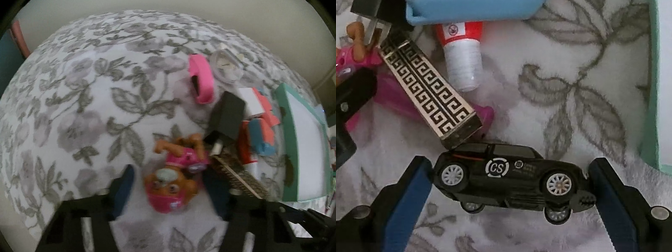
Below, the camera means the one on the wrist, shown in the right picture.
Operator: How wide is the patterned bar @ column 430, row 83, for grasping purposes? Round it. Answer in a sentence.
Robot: I'd put it at 2 centimetres.
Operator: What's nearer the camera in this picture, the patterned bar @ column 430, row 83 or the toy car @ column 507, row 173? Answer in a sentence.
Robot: The toy car sits closer.
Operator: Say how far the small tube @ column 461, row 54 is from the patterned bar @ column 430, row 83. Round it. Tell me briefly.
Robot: About 2 centimetres.
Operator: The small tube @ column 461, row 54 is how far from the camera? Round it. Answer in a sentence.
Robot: I'd estimate 13 centimetres.
